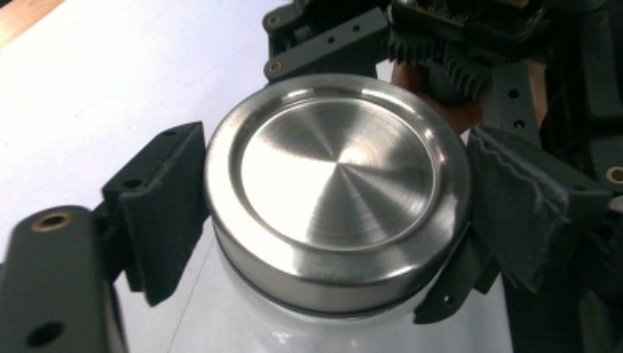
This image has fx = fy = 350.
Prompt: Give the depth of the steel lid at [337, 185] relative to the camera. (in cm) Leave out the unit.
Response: 8.7

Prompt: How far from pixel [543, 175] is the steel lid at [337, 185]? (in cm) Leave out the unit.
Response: 4.4

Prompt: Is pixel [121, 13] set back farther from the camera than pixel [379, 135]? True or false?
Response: true

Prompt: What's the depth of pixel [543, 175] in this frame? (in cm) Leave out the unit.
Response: 6.9

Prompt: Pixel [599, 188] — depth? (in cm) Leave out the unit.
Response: 6.4

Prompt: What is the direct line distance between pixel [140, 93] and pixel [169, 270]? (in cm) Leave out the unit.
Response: 31.3

